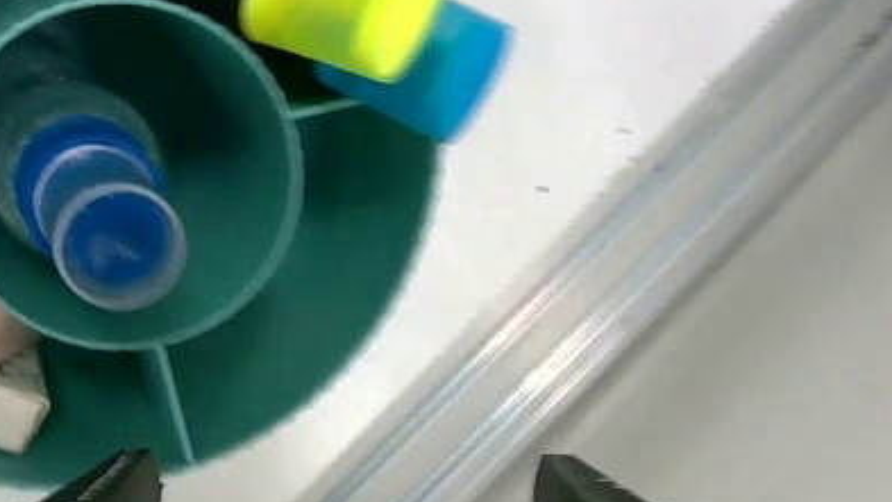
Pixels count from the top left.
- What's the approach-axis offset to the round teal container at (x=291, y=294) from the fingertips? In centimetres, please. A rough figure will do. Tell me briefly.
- 8 centimetres.
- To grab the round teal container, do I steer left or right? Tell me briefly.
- Left, no doubt.
